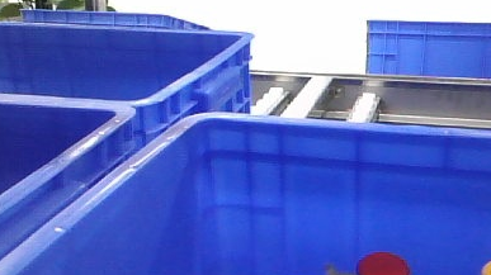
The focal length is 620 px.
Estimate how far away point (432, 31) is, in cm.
150.3
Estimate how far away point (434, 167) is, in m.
0.488
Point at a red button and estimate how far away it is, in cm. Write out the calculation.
Location: (385, 270)
Edge pixels: (357, 271), (409, 271)
Apparent size = 409 - 357 = 52 px
Real size ≈ 3.8 cm
Distance from the camera = focal length * real size / apparent size = 620 * 3.8 / 52 = 45.3 cm
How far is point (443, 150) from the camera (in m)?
0.481
